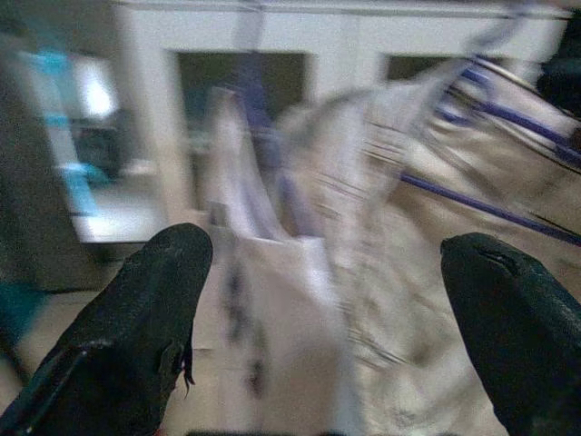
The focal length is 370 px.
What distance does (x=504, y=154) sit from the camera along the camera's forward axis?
23.9 cm

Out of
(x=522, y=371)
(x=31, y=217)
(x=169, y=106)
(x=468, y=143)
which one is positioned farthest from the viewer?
(x=31, y=217)

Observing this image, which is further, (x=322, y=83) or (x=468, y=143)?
(x=322, y=83)

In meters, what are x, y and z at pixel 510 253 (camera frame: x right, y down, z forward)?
(0.047, 0.008, 0.080)

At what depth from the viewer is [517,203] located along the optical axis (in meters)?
0.243

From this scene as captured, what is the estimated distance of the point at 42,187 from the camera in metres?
0.842

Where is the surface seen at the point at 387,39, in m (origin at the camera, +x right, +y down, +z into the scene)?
(0.151, -0.289, 0.589)

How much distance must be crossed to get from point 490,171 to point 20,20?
1063 millimetres

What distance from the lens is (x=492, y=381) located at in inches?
3.08

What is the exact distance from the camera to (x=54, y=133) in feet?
3.001

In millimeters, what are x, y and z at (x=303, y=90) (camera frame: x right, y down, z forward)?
(16, -216, 618)

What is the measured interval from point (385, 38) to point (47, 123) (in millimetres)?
816

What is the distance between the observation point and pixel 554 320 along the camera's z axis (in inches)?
2.50

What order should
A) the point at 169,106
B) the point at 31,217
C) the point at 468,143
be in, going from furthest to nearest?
the point at 31,217 > the point at 169,106 > the point at 468,143

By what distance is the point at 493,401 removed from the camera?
77 mm

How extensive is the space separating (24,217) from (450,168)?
96.0 centimetres

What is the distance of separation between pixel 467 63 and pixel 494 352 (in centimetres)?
21.1

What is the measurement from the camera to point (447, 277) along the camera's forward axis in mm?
99

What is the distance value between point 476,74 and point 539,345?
216 millimetres

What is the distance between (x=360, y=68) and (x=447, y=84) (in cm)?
40.6

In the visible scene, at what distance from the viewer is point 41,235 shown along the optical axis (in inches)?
34.66

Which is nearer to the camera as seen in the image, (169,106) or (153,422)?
(153,422)

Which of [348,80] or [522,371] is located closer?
[522,371]
